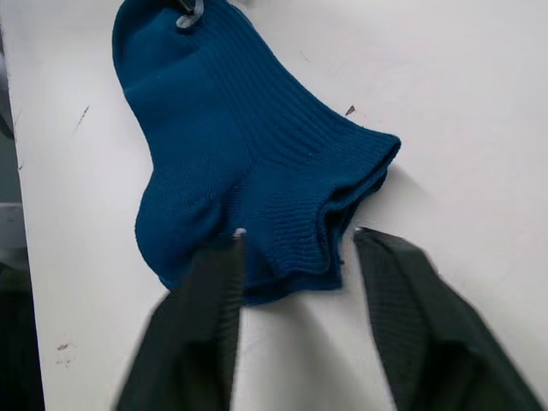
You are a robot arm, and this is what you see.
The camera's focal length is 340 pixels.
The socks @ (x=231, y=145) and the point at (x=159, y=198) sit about 1.5 in from each other.
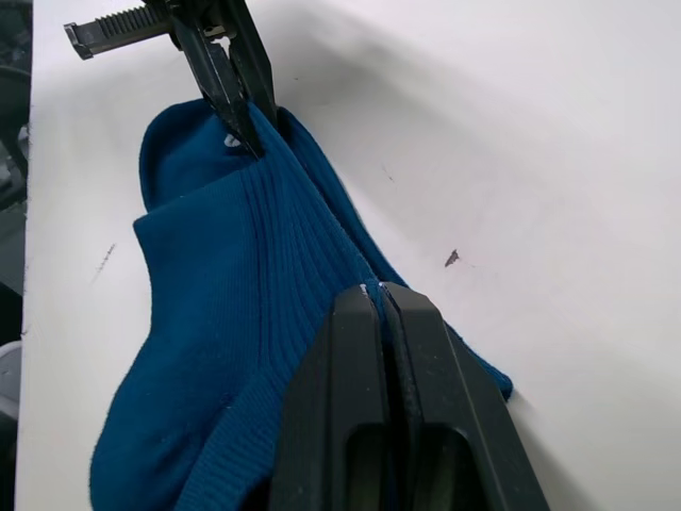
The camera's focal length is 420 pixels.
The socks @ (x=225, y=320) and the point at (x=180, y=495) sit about 1.9 in from each other.
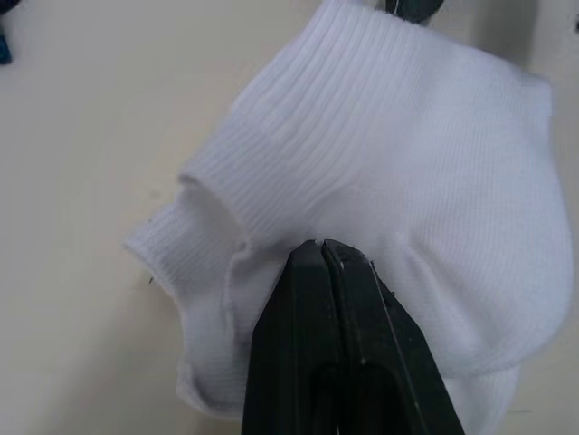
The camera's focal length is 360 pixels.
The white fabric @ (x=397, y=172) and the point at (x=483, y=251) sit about 1.1 in from each other.
